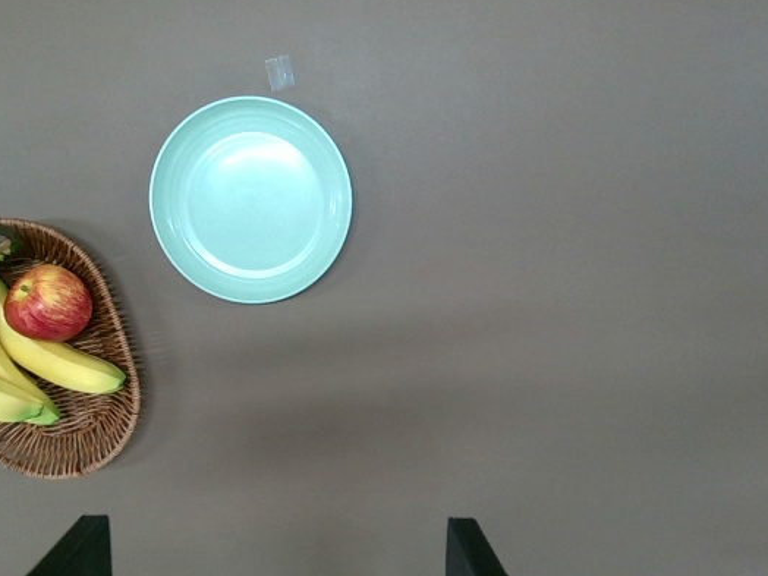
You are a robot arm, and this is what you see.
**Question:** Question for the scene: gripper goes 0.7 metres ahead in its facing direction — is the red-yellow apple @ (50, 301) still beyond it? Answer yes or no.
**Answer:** No

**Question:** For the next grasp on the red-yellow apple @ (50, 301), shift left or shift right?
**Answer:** Left

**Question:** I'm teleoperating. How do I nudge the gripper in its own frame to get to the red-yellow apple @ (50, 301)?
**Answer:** 0.237 metres to the left; 0.043 metres up; 0.364 metres forward

